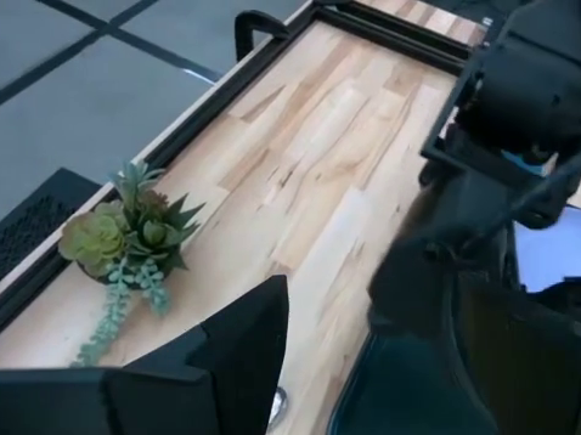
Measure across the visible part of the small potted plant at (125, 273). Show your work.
Physical size ≈ 13.0 cm
Endpoints: (71, 220), (165, 312)
Apparent size = √((165 - 71)² + (312 - 220)²) = 132 px
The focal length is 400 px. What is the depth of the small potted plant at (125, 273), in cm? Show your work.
Distance = focal length × physical size / apparent size = 400 × 13.0 / 132 = 39.4 cm
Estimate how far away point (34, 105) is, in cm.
165.7
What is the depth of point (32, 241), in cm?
73.8
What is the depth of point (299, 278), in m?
0.47
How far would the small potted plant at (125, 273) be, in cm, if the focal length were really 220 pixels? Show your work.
Distance = focal length × physical size / apparent size = 220 × 13.0 / 132 = 21.7 cm
